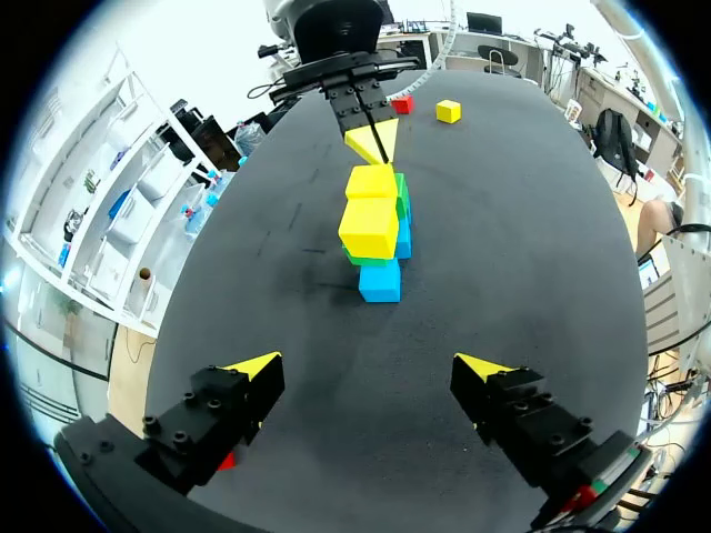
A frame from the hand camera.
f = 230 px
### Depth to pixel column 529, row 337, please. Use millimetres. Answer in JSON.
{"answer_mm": 161}

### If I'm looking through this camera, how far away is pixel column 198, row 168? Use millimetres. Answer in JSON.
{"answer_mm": 1251}

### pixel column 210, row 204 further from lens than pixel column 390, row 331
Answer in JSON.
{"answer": true}

